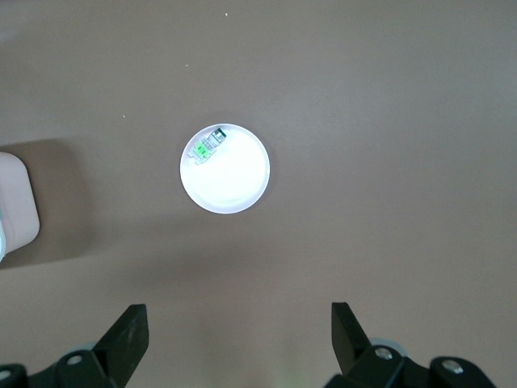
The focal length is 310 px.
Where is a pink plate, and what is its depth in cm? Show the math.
Position in the image: (238, 182)
Opposite edges: (179, 168), (270, 168)
Apparent size = 270 - 179 = 91 px
Real size ≈ 18.8 cm
Depth = focal length * real size / apparent size = 310 * 18.8 / 91 = 64.0 cm
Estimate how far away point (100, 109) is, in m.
0.646
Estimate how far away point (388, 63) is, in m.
0.642
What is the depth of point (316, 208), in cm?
67.4
